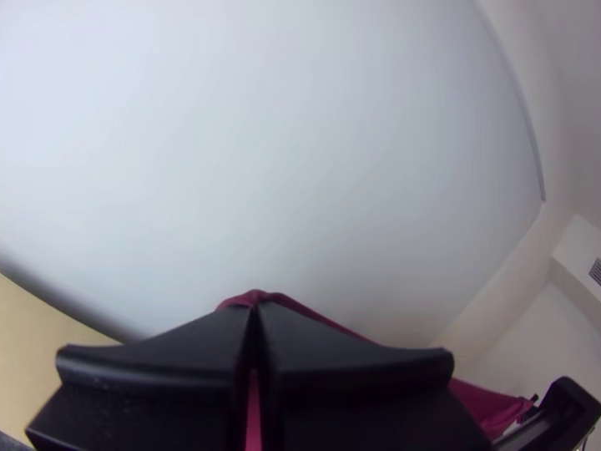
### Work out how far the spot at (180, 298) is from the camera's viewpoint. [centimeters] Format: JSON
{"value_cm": 63.1}

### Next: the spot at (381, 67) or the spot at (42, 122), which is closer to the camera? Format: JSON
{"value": "spot at (42, 122)"}

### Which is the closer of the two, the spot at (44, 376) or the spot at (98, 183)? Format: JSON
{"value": "spot at (44, 376)"}

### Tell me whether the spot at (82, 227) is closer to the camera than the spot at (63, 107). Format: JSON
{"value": false}

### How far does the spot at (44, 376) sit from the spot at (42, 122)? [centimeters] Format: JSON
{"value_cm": 48.7}

